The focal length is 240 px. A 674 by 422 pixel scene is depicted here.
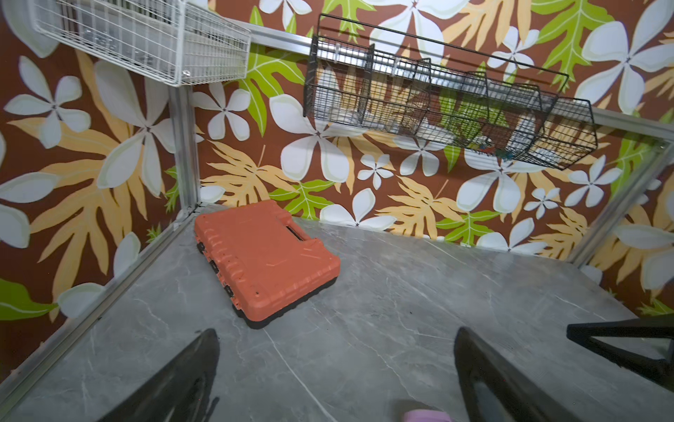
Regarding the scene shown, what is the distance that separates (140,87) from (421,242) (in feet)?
2.37

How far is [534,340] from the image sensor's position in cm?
45.8

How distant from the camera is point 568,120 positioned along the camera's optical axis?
0.57 meters

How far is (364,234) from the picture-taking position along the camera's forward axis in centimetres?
66.2

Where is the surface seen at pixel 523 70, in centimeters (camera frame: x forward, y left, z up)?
(53.6, -42.8, 29.3)

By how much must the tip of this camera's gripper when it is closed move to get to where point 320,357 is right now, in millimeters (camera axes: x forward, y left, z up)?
(260, 22, -158)

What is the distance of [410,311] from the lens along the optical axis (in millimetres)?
460

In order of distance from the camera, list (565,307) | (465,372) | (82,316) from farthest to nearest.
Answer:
(565,307) > (82,316) > (465,372)

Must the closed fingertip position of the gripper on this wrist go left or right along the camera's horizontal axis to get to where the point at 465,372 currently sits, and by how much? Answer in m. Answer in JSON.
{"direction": "right", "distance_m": 0.049}

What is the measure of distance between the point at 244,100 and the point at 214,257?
13.99 inches

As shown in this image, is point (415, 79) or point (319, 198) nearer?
point (415, 79)

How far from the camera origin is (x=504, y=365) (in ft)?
0.24

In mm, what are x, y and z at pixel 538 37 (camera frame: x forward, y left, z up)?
(509, -439, 344)

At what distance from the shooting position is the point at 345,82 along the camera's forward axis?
546 mm

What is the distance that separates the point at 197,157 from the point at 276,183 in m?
0.21

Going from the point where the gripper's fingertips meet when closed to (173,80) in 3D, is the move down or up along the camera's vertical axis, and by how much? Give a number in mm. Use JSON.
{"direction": "up", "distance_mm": 189}

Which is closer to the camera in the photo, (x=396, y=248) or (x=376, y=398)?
(x=376, y=398)

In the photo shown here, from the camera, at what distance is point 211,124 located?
58.9 cm

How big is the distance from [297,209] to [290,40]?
0.39m

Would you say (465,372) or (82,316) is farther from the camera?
(82,316)

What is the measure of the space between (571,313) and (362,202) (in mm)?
546

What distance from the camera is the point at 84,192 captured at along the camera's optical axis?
1.195 feet

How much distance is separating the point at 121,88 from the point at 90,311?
1.153 feet

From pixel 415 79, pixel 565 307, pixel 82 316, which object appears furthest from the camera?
pixel 565 307

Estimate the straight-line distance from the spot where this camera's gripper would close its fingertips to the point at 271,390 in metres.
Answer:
0.29

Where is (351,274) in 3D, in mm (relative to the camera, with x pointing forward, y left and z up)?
(517, -36, -134)

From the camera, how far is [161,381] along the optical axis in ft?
0.22
